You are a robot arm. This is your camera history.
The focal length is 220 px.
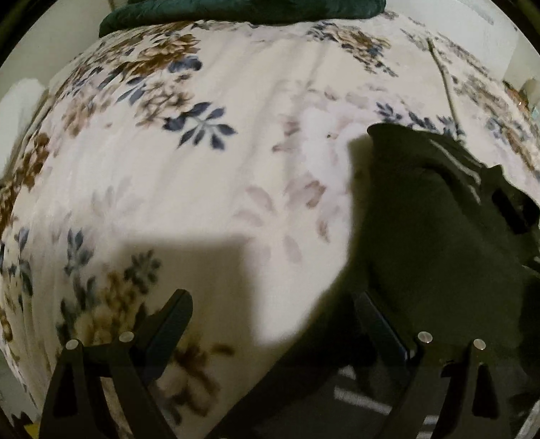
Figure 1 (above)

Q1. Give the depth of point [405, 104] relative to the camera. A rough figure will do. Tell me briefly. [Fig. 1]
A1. Its depth is about 22 centimetres.

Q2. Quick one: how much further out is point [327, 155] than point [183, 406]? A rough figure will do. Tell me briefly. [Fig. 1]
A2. 7 centimetres behind.

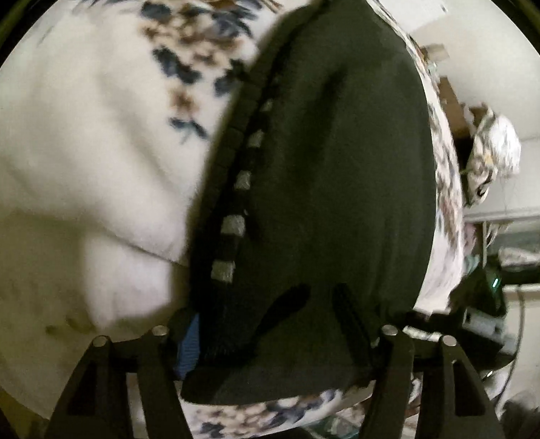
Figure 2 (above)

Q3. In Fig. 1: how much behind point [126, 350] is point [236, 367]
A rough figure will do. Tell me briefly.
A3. Depth difference is 6 centimetres.

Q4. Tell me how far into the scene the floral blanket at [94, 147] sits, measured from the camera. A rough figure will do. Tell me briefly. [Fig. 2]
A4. Looks like 6 centimetres.

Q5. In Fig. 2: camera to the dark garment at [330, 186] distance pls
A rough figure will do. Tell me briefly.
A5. Maybe 12 centimetres.

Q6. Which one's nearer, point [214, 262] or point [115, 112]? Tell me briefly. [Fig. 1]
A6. The nearer one is point [214, 262].

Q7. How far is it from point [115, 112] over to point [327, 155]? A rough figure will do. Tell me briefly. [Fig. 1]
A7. Straight line: 26 centimetres.

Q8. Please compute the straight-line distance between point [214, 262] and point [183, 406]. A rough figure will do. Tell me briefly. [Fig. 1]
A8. My estimate is 11 centimetres.

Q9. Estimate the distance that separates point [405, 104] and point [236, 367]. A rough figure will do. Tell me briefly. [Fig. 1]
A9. Straight line: 33 centimetres.

